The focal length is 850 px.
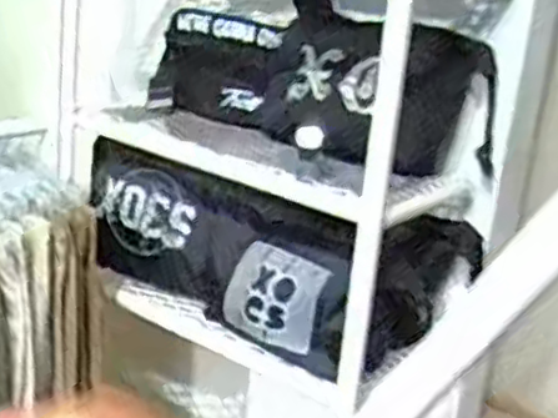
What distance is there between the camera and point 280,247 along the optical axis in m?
1.30

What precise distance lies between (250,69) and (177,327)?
466 millimetres

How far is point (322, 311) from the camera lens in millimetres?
1282

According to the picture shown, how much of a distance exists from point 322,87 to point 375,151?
27.6 centimetres

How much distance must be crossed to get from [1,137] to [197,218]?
34.7cm

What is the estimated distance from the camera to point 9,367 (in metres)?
1.23

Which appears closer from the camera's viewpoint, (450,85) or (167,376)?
(450,85)

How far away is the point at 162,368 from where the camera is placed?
198.3cm

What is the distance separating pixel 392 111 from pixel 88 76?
3.372 feet

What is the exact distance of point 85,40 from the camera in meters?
1.85

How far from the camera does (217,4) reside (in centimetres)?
157.6

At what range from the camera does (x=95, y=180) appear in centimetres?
148.8

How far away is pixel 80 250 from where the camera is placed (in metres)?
1.29

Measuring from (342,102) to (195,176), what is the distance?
278 millimetres

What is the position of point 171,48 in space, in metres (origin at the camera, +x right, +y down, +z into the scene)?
(-0.202, -0.303, 1.592)

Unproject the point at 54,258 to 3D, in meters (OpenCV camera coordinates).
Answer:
(-0.327, 0.073, 1.236)

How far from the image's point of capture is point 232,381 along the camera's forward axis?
6.256 ft

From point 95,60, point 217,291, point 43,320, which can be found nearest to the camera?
point 43,320

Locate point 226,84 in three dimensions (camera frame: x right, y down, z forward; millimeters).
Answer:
(-95, -225, 1527)

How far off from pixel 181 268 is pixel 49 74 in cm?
39.6

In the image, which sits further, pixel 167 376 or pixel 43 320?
pixel 167 376

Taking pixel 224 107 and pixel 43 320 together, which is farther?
pixel 224 107

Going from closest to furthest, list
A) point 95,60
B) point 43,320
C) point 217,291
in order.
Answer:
point 43,320
point 217,291
point 95,60
